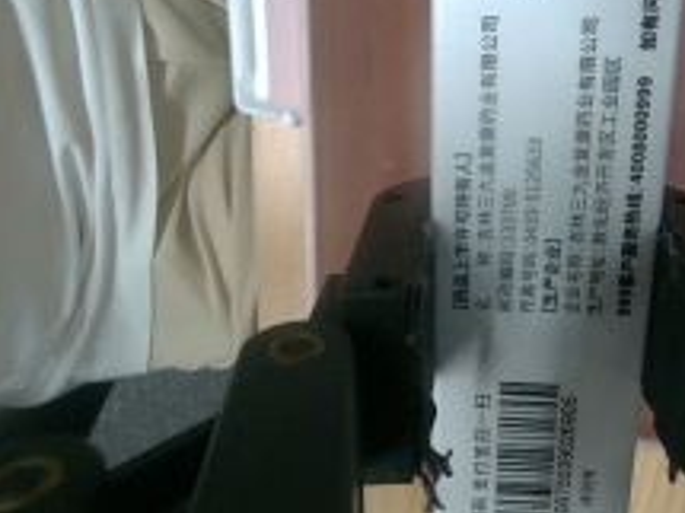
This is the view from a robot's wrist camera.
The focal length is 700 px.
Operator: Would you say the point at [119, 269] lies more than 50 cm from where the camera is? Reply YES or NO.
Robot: NO
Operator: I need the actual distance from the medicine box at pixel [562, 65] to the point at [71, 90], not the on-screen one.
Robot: 30.1 cm
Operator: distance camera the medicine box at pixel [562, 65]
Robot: 7.8 cm
